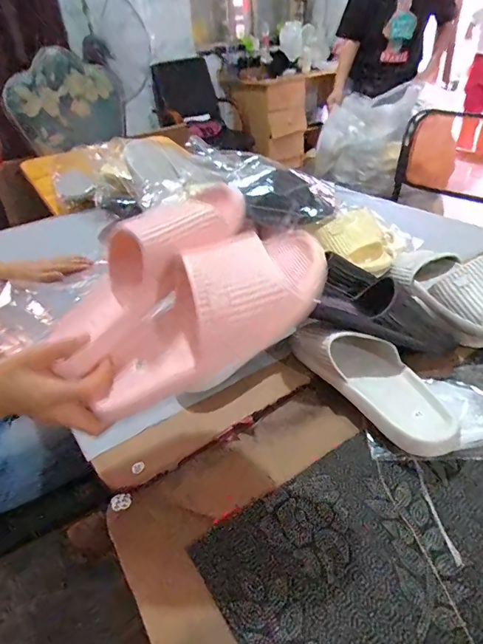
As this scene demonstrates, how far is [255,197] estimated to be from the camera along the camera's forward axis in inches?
32.34

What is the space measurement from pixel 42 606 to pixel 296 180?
3.241ft

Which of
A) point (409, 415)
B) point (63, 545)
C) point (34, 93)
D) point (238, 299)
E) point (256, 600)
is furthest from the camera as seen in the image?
point (34, 93)

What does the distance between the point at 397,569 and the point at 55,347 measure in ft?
1.265

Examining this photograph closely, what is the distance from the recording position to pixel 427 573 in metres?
0.384

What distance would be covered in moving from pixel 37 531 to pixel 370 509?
0.638 meters

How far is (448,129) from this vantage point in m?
1.677

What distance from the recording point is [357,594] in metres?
0.373

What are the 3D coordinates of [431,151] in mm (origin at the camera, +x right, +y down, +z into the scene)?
(782, -703, 1699)

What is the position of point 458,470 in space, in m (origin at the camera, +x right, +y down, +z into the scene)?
(0.245, 0.167, 0.465)

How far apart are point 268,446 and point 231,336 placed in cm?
22.0

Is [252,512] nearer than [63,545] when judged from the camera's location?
Yes

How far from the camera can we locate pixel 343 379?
1.767ft

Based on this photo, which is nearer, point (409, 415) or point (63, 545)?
point (409, 415)

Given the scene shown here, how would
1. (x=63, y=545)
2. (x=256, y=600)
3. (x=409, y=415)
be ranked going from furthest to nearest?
(x=63, y=545)
(x=409, y=415)
(x=256, y=600)

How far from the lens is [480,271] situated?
621 millimetres

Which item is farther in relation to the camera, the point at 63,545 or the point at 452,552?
the point at 63,545

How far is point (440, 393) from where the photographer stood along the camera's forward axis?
53.3cm

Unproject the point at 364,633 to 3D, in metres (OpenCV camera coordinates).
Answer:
(0.104, 0.264, 0.350)

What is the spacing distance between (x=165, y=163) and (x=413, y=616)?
1166 millimetres

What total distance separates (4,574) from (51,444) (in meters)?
0.275

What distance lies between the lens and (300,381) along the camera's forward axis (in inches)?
22.89

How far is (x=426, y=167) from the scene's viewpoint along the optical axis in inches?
68.48
